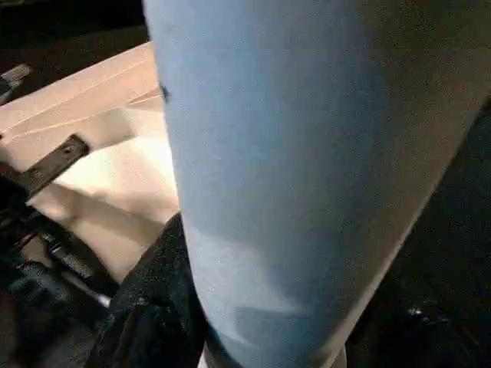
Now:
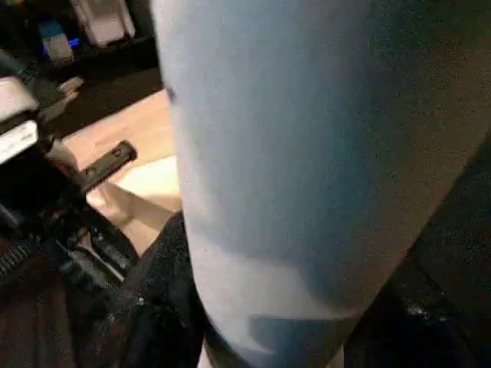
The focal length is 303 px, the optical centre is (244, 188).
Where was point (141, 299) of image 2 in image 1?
on the gripper
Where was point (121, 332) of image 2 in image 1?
on the gripper
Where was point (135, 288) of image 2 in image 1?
on the gripper
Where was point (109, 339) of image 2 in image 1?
on the gripper
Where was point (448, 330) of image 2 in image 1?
on the gripper
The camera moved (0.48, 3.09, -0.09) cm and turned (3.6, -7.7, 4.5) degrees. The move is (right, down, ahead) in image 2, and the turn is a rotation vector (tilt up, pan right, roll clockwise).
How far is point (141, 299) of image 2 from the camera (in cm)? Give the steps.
Match in image 1: it moves with the camera, so can't triangulate
Depth ≈ 6.6 cm
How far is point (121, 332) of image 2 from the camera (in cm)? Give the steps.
Match in image 1: it moves with the camera, so can't triangulate
Depth ≈ 6.1 cm
